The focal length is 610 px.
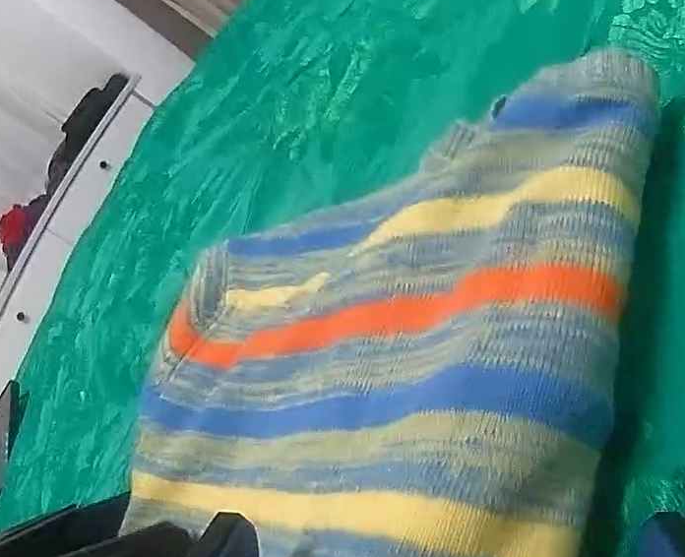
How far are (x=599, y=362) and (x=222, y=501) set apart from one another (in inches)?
4.49

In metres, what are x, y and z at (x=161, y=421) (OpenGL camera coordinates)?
(-0.067, -0.050, -0.210)

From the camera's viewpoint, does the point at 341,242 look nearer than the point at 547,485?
No

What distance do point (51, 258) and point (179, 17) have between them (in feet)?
3.21

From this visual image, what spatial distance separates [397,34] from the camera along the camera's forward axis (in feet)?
1.05

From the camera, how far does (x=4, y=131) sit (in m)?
2.34

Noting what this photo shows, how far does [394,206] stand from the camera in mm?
189

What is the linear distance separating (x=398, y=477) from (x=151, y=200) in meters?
0.51

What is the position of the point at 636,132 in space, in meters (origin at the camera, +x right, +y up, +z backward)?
(0.066, 0.036, -0.124)

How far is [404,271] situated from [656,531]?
0.298 ft

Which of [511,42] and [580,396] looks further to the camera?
[511,42]

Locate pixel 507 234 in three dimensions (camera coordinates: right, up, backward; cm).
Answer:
(3.6, 1.0, -12.8)

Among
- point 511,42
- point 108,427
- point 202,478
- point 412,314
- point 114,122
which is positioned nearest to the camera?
point 412,314

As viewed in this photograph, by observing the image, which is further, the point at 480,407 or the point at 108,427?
the point at 108,427

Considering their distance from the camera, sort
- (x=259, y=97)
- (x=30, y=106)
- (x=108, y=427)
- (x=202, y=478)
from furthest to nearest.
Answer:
(x=30, y=106) > (x=259, y=97) > (x=108, y=427) > (x=202, y=478)

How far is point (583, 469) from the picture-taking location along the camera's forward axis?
0.10 m

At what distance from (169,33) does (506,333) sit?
2.38m

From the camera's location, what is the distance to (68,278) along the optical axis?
0.77 meters

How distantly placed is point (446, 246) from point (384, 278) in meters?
0.02

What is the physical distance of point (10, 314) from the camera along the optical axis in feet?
5.88

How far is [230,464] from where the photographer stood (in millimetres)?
169

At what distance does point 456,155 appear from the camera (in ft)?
0.57

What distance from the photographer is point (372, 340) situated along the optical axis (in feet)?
0.48
